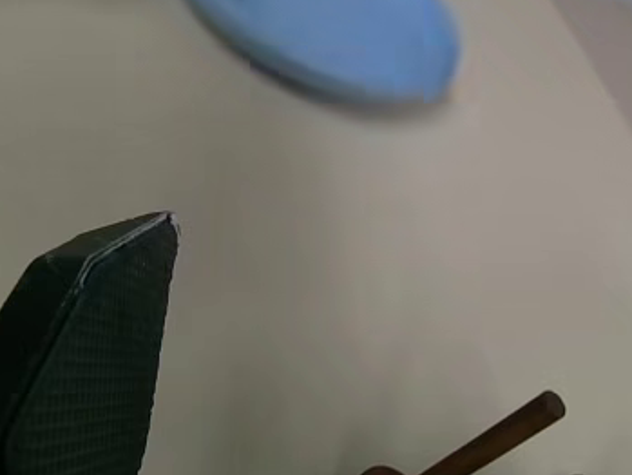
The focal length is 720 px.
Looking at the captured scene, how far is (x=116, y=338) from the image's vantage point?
8.0cm

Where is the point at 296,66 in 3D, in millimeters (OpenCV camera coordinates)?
(-10, -89, 365)

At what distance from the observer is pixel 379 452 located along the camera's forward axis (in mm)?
257

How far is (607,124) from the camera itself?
1.831 ft

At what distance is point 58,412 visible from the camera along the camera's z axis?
0.067 metres

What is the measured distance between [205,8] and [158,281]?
29.0 centimetres

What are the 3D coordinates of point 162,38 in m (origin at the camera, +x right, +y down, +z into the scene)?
(-0.074, -0.096, 0.342)

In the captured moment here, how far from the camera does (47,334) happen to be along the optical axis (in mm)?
67

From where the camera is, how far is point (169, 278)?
4.00 inches

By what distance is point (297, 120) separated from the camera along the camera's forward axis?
0.357m

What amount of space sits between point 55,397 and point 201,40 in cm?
31.3

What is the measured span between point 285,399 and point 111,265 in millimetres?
182

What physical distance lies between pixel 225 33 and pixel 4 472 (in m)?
0.324

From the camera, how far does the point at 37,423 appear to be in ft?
0.210

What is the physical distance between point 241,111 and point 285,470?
172mm

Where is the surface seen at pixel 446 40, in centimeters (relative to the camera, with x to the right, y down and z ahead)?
(8.6, -12.9, 45.7)

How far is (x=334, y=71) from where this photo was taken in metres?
0.377
